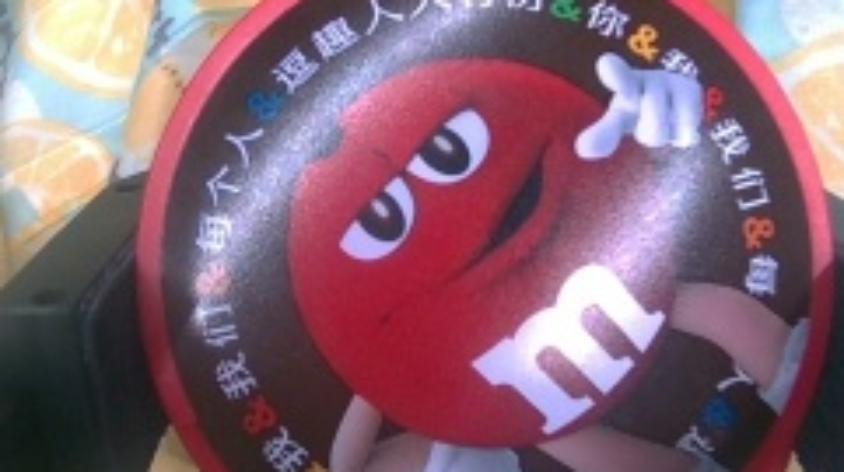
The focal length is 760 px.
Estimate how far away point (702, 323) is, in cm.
8.0
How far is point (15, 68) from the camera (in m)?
0.163
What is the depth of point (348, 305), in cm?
8.0
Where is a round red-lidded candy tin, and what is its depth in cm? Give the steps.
Pixel: (485, 298)
Opposite edges: (138, 269), (828, 269)
Apparent size = 828 - 138 = 690 px
True size ≈ 7.3 cm
Depth = focal length × true size / apparent size = 760 × 7.3 / 690 = 8.0 cm
